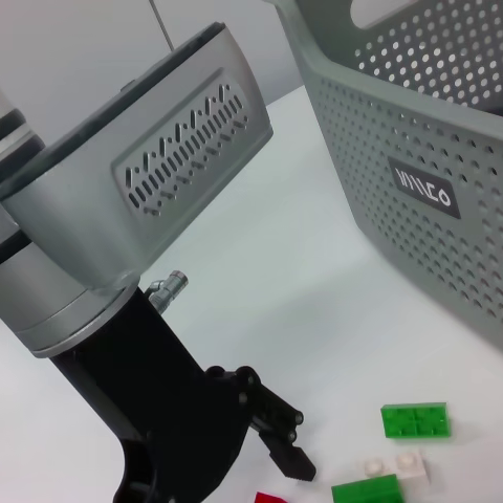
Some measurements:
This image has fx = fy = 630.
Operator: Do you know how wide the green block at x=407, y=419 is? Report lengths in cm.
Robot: 1.6 centimeters
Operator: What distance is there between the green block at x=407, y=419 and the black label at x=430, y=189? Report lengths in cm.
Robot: 12.0 centimeters
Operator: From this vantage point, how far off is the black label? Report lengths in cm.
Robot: 32.0 centimeters
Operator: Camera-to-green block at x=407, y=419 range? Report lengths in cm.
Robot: 33.4 centimeters
